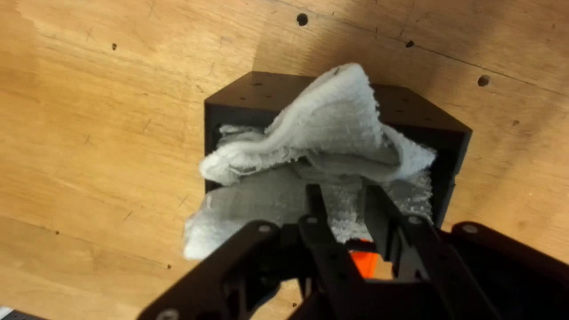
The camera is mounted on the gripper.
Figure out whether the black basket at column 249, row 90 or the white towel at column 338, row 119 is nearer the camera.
the white towel

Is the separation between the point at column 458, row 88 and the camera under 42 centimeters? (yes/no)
yes

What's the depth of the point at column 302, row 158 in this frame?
roughly 18.5 centimeters

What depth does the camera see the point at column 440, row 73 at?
roughly 27.4 centimeters

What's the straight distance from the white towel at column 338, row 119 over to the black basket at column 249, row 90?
roughly 8.0 centimeters

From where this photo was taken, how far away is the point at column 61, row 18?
roughly 28.7 centimeters

